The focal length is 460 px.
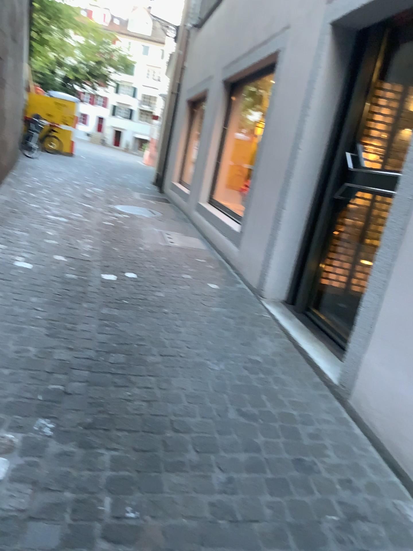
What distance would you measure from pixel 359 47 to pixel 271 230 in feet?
4.76

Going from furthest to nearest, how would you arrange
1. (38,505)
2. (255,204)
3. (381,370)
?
(255,204)
(381,370)
(38,505)

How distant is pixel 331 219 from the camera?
3332 millimetres

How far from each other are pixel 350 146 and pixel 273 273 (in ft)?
3.63

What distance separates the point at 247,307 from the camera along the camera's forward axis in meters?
3.56

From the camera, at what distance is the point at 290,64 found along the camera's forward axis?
3.92m

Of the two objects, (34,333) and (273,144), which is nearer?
(34,333)

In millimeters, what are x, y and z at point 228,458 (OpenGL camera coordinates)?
(88, -743, -1794)

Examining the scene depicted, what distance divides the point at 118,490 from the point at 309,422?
99 cm

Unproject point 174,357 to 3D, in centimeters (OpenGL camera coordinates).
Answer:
(-18, -49, -254)

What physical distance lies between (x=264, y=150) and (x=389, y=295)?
8.74 ft

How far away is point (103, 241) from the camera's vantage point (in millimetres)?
4879

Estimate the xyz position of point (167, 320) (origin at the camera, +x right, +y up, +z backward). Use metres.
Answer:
(-0.25, -0.34, -3.03)

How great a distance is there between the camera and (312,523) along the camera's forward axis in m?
1.55

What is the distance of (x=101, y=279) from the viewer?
143 inches

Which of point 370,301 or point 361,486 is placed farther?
point 370,301

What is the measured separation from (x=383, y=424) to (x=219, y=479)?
811mm

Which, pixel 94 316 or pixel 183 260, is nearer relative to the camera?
pixel 94 316

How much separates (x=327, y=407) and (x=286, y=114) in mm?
2516

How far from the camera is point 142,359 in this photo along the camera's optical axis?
2.45 meters

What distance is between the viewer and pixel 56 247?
13.8 feet

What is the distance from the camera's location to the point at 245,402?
2.21m

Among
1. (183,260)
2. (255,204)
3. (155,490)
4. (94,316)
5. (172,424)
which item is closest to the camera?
(155,490)
